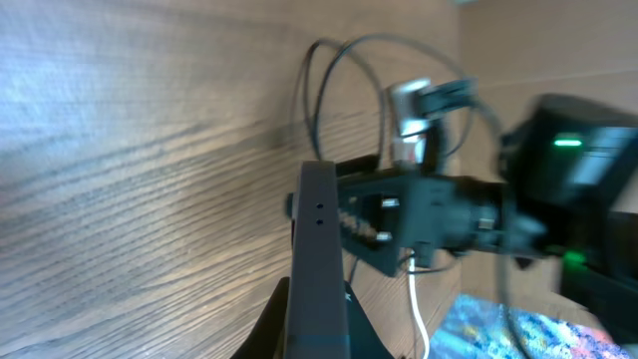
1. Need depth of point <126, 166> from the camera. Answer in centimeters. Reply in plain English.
The depth of point <126, 166> is 23.6 centimeters.
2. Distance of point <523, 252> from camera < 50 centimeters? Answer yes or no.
yes
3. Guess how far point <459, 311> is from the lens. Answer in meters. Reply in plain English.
Looking through the camera, point <459, 311> is about 1.002 meters away.
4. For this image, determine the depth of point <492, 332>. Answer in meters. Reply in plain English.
In camera coordinates, point <492, 332> has a depth of 0.964 meters.
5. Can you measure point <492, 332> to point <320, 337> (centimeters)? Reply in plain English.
The straight-line distance between point <492, 332> and point <320, 337> is 112.5 centimeters.
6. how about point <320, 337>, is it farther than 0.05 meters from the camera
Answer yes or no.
yes
